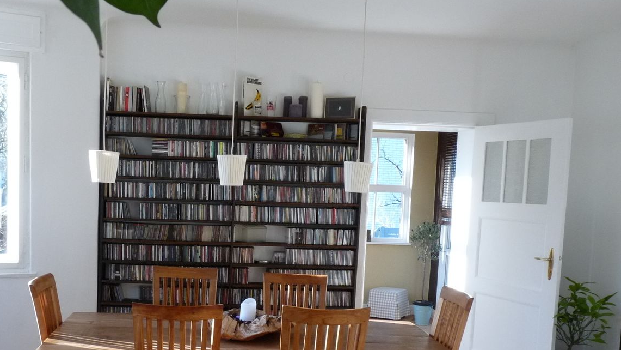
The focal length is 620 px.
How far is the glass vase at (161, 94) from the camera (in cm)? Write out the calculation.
Endpoints: (160, 80), (160, 112)
True size ≈ 25.4 cm
Apparent size = 112 − 80 = 32 px
Depth = focal length × true size / apparent size = 620 × 25.4 / 32 = 492.1 cm
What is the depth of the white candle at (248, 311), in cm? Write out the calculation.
Endpoints: (248, 297), (248, 322)
True size ≈ 12.8 cm
Apparent size = 322 − 297 = 25 px
Depth = focal length × true size / apparent size = 620 × 12.8 / 25 = 317.4 cm
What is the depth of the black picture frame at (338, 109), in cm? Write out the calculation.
Endpoints: (324, 107), (355, 107)
True size ≈ 24.7 cm
Apparent size = 355 − 324 = 31 px
Depth = focal length × true size / apparent size = 620 × 24.7 / 31 = 494.0 cm
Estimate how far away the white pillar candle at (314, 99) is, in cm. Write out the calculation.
Endpoints: (317, 81), (314, 118)
True size ≈ 29.4 cm
Apparent size = √((317 − 314)² + (118 − 81)²) = 37 px
Depth = focal length × true size / apparent size = 620 × 29.4 / 37 = 492.6 cm
